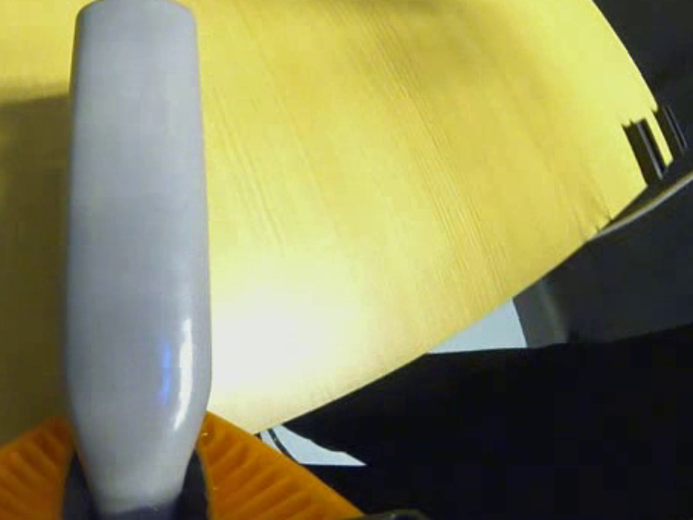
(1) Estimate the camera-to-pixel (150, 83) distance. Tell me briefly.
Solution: From where the picture was taken, pixel (150, 83) is about 106mm away.
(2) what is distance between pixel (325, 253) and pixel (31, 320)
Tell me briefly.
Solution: In the real scene, pixel (325, 253) and pixel (31, 320) are separated by 125mm, point to point.
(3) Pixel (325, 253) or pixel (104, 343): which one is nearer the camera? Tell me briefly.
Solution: For pixel (325, 253) versus pixel (104, 343), closer to the camera is pixel (104, 343).
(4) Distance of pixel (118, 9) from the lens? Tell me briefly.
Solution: Pixel (118, 9) sits 106mm from the camera.
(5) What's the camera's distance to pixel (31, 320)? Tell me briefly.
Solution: Pixel (31, 320) lies at roughly 145mm from the camera.
